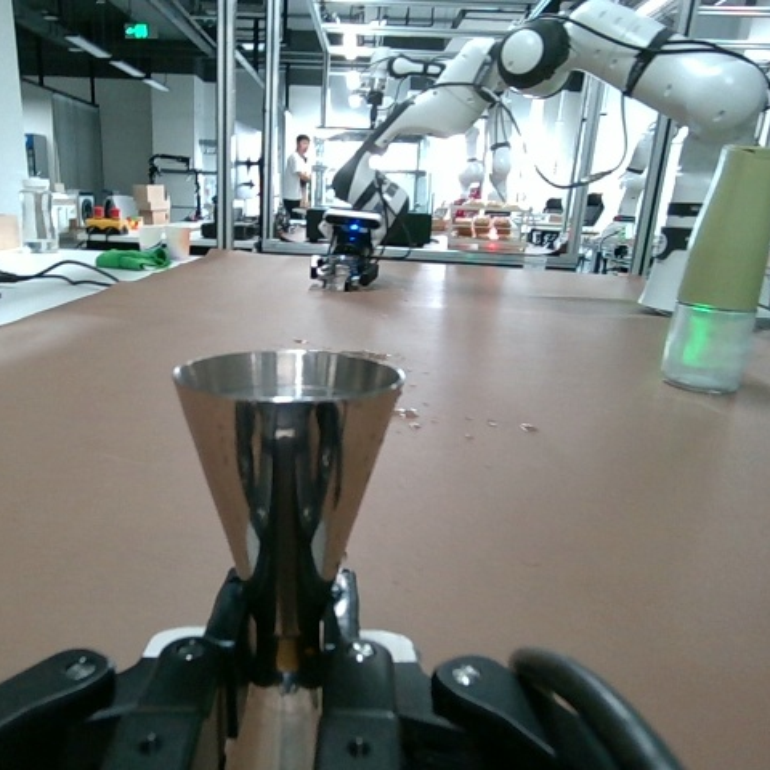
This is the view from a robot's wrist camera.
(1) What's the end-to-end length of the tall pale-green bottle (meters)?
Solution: about 0.230 m
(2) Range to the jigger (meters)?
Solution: about 0.116 m
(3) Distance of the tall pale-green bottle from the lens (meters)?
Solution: about 0.613 m
